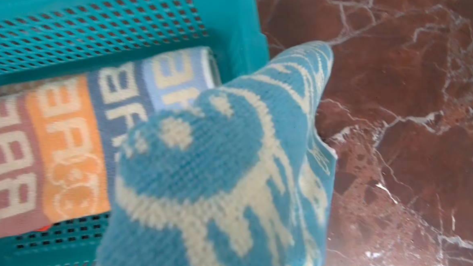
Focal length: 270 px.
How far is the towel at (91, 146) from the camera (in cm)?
24.9
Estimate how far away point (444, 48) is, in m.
0.292
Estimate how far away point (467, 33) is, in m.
0.292
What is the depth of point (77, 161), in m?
0.271
